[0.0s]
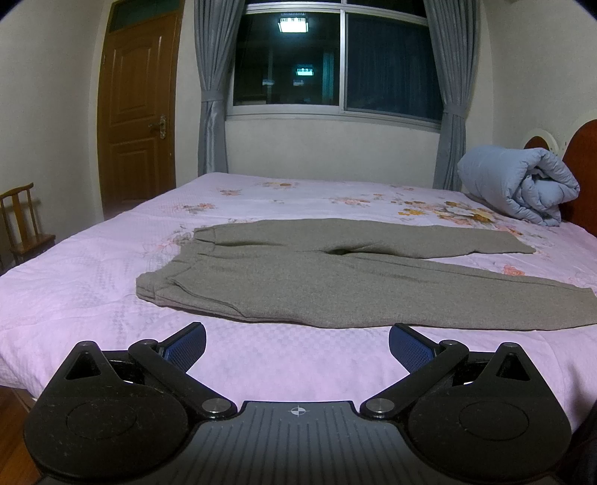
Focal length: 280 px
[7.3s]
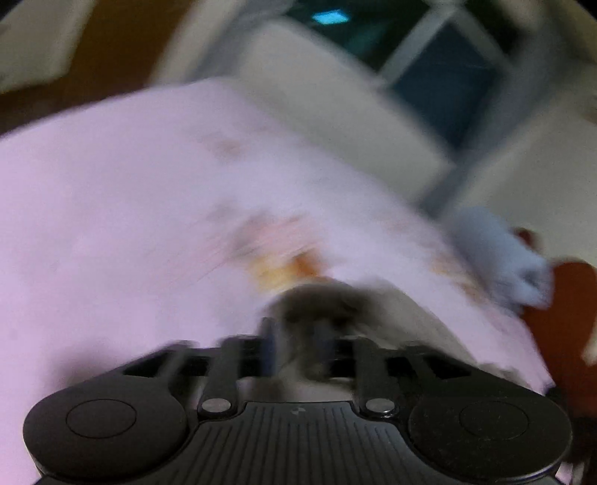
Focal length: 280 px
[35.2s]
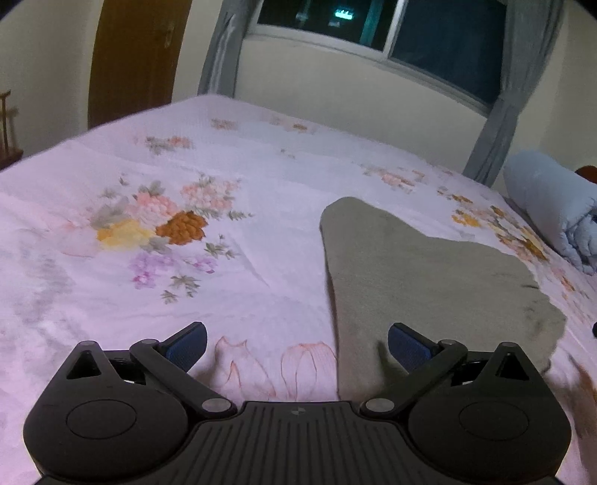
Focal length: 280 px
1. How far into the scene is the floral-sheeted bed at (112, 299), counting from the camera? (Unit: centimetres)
Looking through the camera, the floral-sheeted bed at (112, 299) is about 19.5 centimetres away.
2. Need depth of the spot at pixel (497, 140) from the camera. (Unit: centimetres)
The spot at pixel (497, 140) is at a depth of 128.0 centimetres.
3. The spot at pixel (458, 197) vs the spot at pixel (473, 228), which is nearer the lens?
Comparing the spot at pixel (458, 197) and the spot at pixel (473, 228), the smaller distance from the camera belongs to the spot at pixel (473, 228).
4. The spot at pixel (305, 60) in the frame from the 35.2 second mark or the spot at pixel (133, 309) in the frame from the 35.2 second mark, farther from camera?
Depth comparison of the spot at pixel (305, 60) in the frame from the 35.2 second mark and the spot at pixel (133, 309) in the frame from the 35.2 second mark: the farther is the spot at pixel (305, 60) in the frame from the 35.2 second mark.
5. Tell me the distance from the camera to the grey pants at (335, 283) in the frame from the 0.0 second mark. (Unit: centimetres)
The range from the camera to the grey pants at (335, 283) in the frame from the 0.0 second mark is 39.2 centimetres.
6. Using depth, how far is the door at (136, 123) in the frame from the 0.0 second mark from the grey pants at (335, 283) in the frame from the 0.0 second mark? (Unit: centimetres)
From the door at (136, 123) in the frame from the 0.0 second mark to the grey pants at (335, 283) in the frame from the 0.0 second mark it is 225.1 centimetres.
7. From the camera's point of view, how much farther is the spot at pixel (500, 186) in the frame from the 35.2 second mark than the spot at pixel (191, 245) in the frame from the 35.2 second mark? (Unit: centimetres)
Relative to the spot at pixel (191, 245) in the frame from the 35.2 second mark, the spot at pixel (500, 186) in the frame from the 35.2 second mark is further back by 113.4 centimetres.
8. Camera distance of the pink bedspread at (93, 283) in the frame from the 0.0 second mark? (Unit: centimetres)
The distance between the lens and the pink bedspread at (93, 283) in the frame from the 0.0 second mark is 36.9 centimetres.
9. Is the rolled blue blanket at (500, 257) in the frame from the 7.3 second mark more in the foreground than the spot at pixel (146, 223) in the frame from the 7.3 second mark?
no
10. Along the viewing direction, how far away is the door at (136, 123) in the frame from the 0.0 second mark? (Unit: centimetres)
The door at (136, 123) in the frame from the 0.0 second mark lies at roughly 178.9 centimetres from the camera.
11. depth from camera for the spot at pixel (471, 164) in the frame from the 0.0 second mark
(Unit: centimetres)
The picture puts the spot at pixel (471, 164) in the frame from the 0.0 second mark at a depth of 121.2 centimetres.
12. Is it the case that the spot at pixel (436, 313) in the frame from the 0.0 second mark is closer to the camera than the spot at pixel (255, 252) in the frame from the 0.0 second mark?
yes
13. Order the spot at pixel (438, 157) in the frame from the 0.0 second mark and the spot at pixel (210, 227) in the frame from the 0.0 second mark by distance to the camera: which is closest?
Checking the spot at pixel (438, 157) in the frame from the 0.0 second mark against the spot at pixel (210, 227) in the frame from the 0.0 second mark, the one with less depth is the spot at pixel (210, 227) in the frame from the 0.0 second mark.
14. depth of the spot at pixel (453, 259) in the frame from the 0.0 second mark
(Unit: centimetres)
From the lens, the spot at pixel (453, 259) in the frame from the 0.0 second mark is about 51.3 centimetres away.
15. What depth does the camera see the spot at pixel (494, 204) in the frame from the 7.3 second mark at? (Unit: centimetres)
Measured from the camera, the spot at pixel (494, 204) in the frame from the 7.3 second mark is 180.1 centimetres away.
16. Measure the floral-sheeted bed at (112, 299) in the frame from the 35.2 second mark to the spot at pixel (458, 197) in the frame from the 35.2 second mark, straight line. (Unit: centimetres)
The straight-line distance between the floral-sheeted bed at (112, 299) in the frame from the 35.2 second mark and the spot at pixel (458, 197) in the frame from the 35.2 second mark is 84.4 centimetres.
